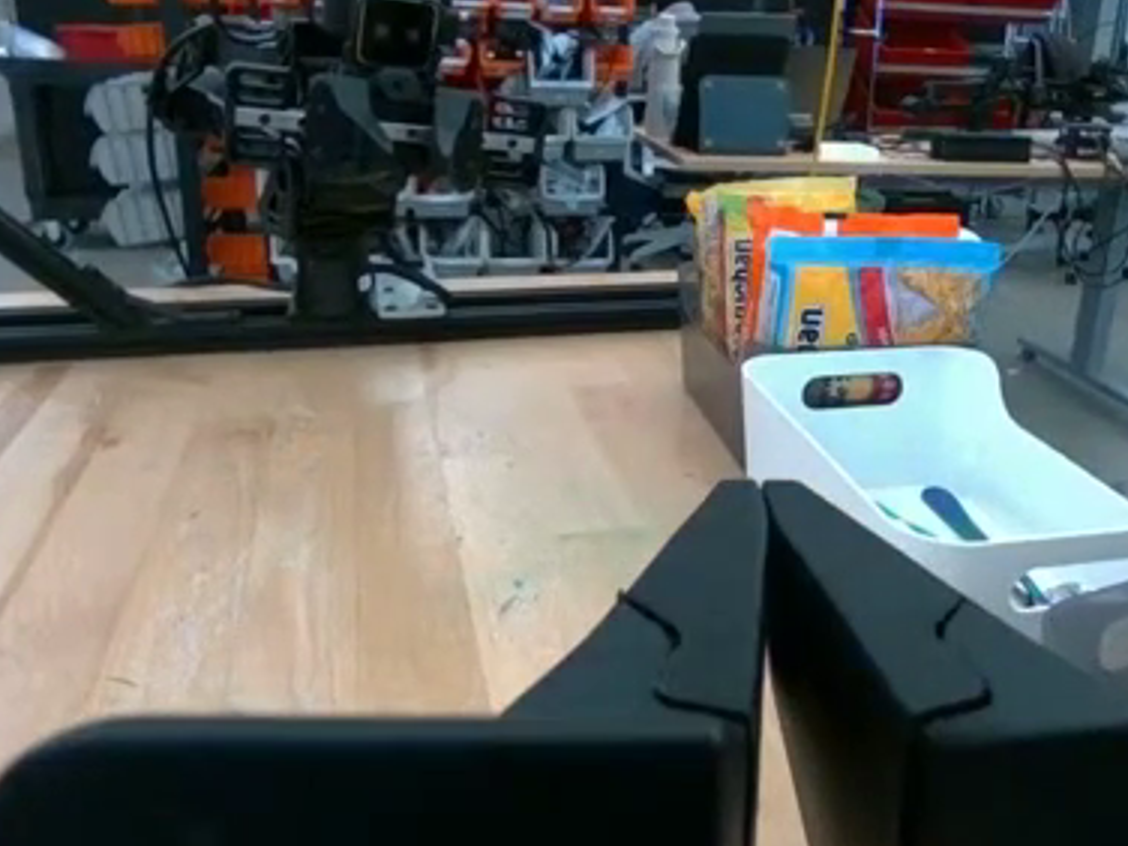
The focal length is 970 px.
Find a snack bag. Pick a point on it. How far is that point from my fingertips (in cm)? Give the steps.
Where the fingertips would meet: pixel (757, 516), depth: about 10.9 cm
Snack bag: pixel (859, 289), depth: about 50.5 cm
Ahead = object depth - fingertip depth = 50.5 - 10.9 = 39.6 cm
Right of the fingertips: about 9.2 cm
Down from the fingertips: about -5.1 cm
Distance = sqrt(ahead^2 + right^2 + down^2) = sqrt(39.6^2 + 9.2^2 + (-5.1)^2) = 41.0 cm
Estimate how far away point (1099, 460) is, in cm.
264.6
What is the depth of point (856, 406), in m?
0.517
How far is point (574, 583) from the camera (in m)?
0.438
